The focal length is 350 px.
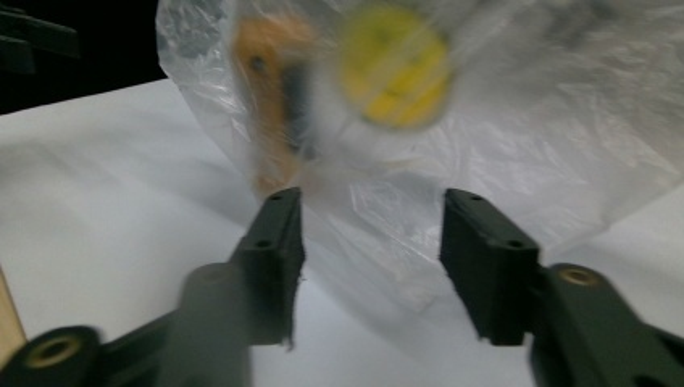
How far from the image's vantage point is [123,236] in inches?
10.09

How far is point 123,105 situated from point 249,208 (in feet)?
1.06

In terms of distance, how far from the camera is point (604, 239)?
9.69 inches

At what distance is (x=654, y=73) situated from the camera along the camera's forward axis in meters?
0.15

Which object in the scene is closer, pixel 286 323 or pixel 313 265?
pixel 286 323

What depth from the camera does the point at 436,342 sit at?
0.18 meters

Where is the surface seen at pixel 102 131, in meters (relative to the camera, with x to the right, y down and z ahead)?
(-0.280, -0.072, 0.408)

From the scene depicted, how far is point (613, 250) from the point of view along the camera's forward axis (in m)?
0.24

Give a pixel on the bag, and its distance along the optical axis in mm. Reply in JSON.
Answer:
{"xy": [515, 137], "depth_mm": 184}

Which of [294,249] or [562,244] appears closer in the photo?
[294,249]

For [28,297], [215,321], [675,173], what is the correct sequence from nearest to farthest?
[215,321] → [675,173] → [28,297]

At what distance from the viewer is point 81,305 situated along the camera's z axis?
20.6cm

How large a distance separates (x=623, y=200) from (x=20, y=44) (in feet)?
1.41

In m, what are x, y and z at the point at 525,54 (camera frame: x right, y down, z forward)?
(0.092, -0.070, 0.175)

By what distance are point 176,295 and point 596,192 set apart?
234mm

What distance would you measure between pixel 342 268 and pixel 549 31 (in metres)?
0.17

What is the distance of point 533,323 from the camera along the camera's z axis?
69mm

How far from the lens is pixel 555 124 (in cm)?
17.2
